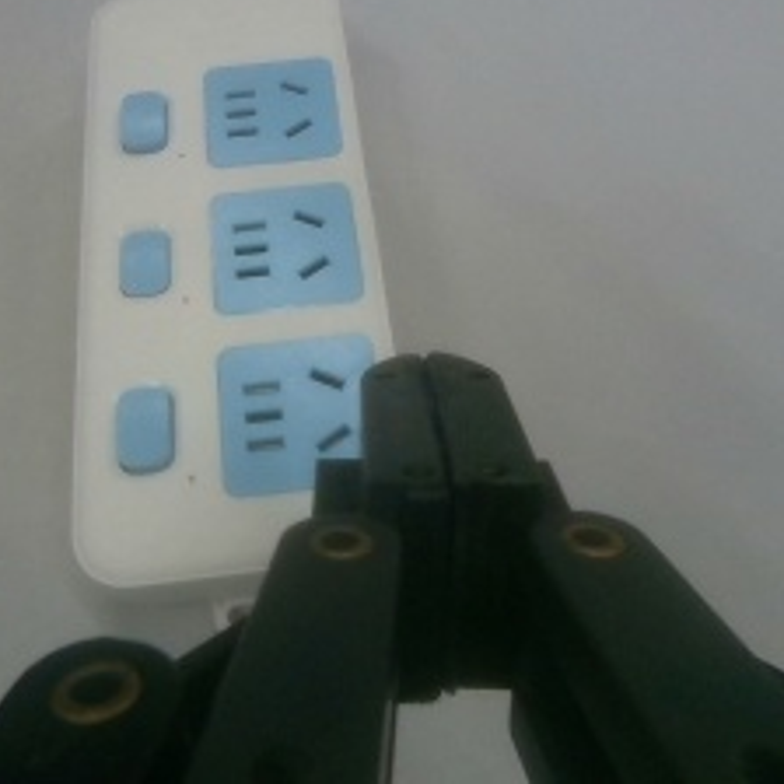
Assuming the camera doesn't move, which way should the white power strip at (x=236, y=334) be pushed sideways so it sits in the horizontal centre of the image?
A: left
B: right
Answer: B
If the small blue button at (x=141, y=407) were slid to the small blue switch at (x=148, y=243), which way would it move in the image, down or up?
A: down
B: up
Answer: B
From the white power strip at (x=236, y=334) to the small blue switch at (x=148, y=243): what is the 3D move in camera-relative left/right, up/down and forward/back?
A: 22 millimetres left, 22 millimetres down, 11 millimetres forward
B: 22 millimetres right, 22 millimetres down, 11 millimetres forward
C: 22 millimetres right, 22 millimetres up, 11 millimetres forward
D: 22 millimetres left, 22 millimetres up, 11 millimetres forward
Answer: D
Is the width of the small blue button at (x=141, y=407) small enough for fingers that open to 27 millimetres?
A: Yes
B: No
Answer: A
